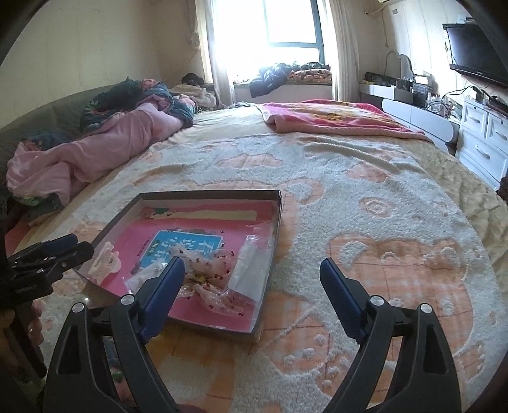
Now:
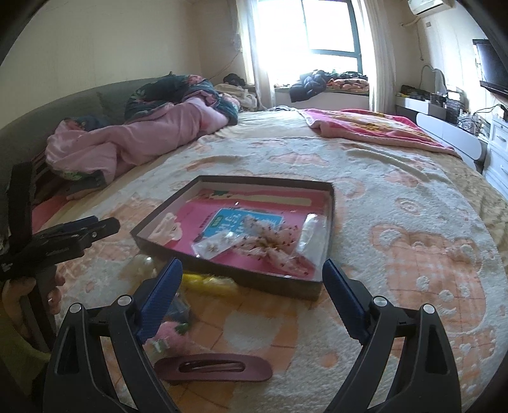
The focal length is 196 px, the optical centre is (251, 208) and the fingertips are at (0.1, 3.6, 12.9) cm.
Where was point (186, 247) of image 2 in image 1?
[120, 283]
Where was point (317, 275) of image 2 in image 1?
[256, 315]
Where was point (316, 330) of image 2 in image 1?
[255, 380]
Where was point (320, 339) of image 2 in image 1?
[260, 391]
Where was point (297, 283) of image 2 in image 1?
[225, 331]
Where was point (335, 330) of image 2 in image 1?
[277, 380]
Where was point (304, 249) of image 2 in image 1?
[239, 283]
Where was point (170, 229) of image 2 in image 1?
[107, 262]
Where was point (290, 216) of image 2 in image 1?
[231, 236]
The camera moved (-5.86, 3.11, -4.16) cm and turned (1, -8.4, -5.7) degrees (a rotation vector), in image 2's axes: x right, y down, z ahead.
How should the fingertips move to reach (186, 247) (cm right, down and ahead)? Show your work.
Match in image 1: (120, 283)
Lens distortion: too large to triangulate
Depth ≈ 29.7 cm
Right of the camera ≈ -10.5 cm
Down from the camera ≈ 6.2 cm
From the fingertips = (right, down, depth) − fingertips = (-10.5, 6.2, 29.7) − (0.1, 3.6, 12.9) = (-10.6, 2.6, 16.8) cm
Would closing now pinch that exact spot? no
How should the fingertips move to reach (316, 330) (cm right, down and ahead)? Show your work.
Match in image 1: (255, 380)
Lens distortion: too large to triangulate
Depth ≈ 16.1 cm
Right of the camera ≈ 6.5 cm
Down from the camera ≈ 12.2 cm
From the fingertips = (right, down, depth) − fingertips = (6.5, 12.2, 16.1) − (0.1, 3.6, 12.9) = (6.4, 8.6, 3.2) cm
Would closing now pinch that exact spot? no
